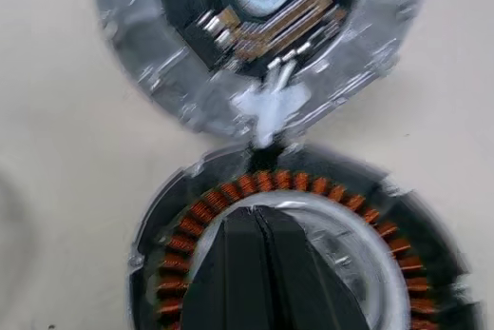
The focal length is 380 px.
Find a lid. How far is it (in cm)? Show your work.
Position in the image: (248, 41)
Endpoints: (111, 47), (398, 47)
Span in pixels = 398 − 111 = 287 px
Actual span ≈ 8.5 cm
Depth = focal length × actual span ÷ span in pixels = 380 × 8.5 ÷ 287 = 11.3 cm
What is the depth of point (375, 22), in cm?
11.0
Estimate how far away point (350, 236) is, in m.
0.11
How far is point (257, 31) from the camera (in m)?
0.11
